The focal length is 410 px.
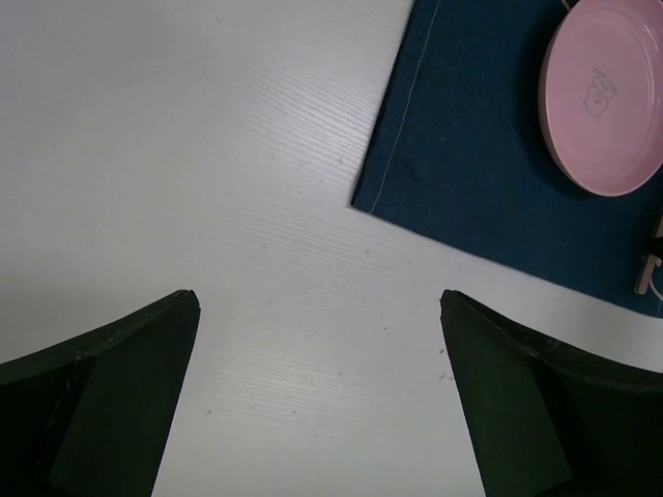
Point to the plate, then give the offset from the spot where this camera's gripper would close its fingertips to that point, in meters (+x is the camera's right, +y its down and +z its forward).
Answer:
(606, 98), offset (0.289, -0.178, 0.268)

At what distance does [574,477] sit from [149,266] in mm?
284

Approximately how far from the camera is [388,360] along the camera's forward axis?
378mm

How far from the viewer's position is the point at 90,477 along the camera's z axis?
0.085 meters

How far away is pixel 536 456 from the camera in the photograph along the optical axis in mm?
81

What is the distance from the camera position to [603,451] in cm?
6.2

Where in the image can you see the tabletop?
(208, 155)

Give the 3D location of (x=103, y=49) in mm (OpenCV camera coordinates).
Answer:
(-151, -134, 261)

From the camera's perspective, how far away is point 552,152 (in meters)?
0.385

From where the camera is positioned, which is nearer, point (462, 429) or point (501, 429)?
point (501, 429)

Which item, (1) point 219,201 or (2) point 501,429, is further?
(1) point 219,201

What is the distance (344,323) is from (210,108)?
203 millimetres

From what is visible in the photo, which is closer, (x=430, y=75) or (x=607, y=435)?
(x=607, y=435)

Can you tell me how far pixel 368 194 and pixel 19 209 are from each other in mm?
247

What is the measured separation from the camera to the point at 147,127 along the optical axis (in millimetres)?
277

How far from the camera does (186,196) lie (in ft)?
0.962

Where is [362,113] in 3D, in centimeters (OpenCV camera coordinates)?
(2.3, -11.5, 33.1)

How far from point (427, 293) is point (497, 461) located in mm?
284

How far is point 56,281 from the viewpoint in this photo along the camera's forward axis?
272 millimetres
